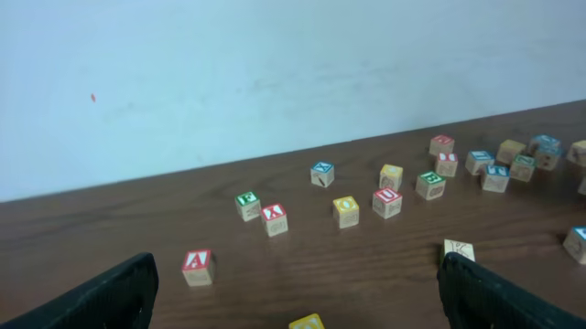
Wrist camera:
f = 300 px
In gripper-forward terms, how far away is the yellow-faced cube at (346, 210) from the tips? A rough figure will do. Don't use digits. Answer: two hundred seventy-two millimetres
